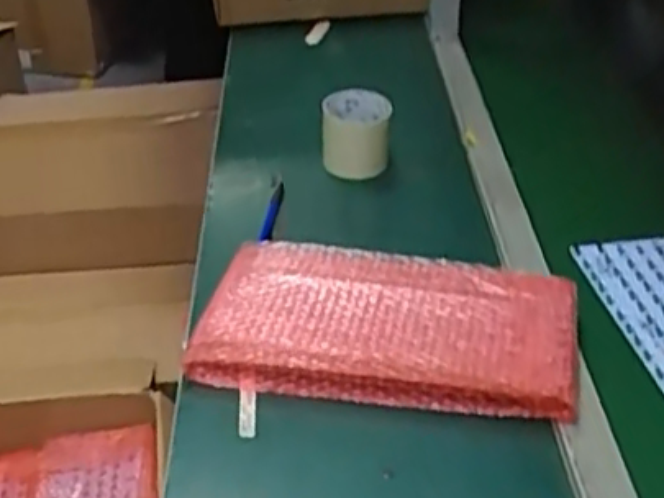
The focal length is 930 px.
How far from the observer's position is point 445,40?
1.360 metres

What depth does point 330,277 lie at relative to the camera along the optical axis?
33.22 inches

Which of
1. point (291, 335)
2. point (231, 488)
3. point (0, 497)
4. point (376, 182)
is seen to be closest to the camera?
point (231, 488)

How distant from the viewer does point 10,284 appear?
1.684m

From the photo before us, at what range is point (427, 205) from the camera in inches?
42.64

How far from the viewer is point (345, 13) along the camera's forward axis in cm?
142.6

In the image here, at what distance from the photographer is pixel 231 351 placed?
76.7cm

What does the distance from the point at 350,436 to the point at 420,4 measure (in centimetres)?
89.6

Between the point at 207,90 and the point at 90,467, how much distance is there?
1.260 metres

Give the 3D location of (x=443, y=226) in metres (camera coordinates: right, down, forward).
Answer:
(0.127, -0.025, 1.068)

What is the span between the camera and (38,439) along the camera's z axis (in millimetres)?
1329

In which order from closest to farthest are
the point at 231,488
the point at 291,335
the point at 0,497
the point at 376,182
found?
the point at 231,488 → the point at 291,335 → the point at 376,182 → the point at 0,497

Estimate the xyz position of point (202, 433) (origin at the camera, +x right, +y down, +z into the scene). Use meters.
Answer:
(-0.103, 0.147, 0.737)

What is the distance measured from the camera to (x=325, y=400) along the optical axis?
764 mm

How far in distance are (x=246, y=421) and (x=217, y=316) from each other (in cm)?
10.0

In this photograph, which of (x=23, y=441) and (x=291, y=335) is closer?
(x=291, y=335)

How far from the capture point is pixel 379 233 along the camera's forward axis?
1.074 meters

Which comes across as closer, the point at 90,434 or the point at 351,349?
the point at 351,349

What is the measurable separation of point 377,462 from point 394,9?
0.905m

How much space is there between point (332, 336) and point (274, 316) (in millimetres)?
53

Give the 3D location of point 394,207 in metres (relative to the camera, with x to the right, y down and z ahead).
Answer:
(0.072, -0.048, 1.082)

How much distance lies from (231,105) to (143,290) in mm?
512

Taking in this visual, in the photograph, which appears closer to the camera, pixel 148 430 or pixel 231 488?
pixel 231 488
